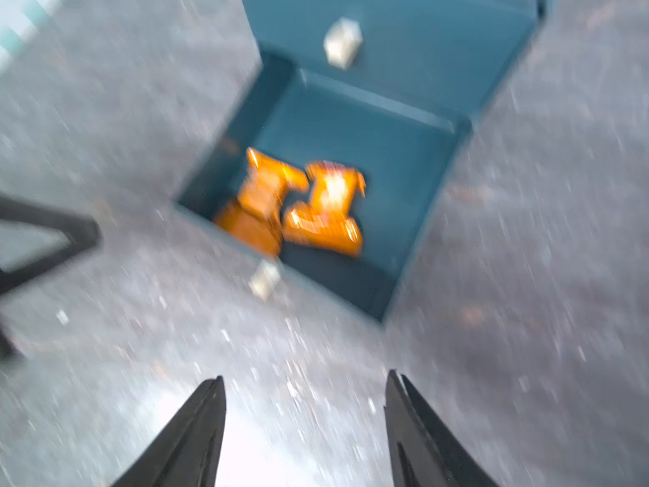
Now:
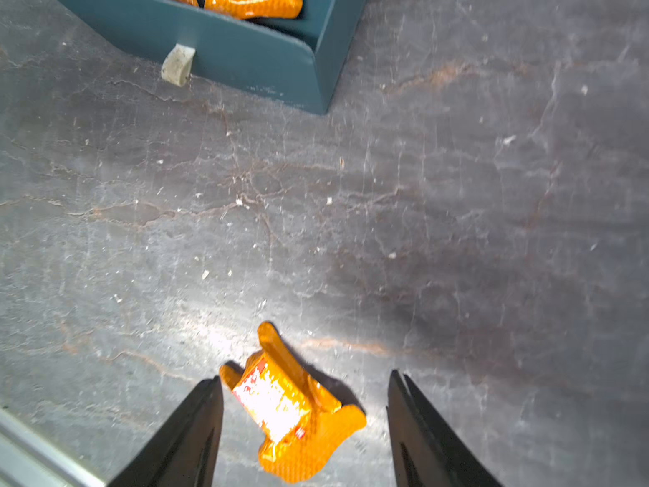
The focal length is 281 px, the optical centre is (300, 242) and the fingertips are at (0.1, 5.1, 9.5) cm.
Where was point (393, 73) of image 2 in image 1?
[428, 302]
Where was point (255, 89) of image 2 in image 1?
[317, 294]
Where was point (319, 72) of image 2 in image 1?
[375, 303]
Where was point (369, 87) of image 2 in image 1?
[409, 308]
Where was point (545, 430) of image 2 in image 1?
out of view
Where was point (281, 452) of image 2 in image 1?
out of view
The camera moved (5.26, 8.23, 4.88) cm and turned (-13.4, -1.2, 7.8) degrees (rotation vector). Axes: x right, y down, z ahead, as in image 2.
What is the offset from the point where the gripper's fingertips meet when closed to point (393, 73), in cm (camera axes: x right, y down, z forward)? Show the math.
Match in image 1: (428, 302)
Lens distortion: small, but non-square pixels can throw off triangulation
Depth ≈ 19.1 cm
Right of the camera ≈ 6.3 cm
Down from the camera ≈ -10.7 cm
Offset = (right, down, depth) - fingertips = (6.3, -10.7, 19.1) - (0.1, 5.1, 9.5) = (6.2, -15.8, 9.6) cm
Is that point where the fingertips would close? no
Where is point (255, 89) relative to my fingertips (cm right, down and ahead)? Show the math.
Match in image 1: (317, 294)
Lens distortion: small, but non-square pixels can throw off triangulation
Depth ≈ 20.0 cm
Right of the camera ≈ -3.2 cm
Down from the camera ≈ -10.1 cm
Offset = (right, down, depth) - fingertips = (-3.2, -10.1, 20.0) - (0.1, 5.1, 9.5) = (-3.3, -15.2, 10.5) cm
Is that point where the fingertips would close? no
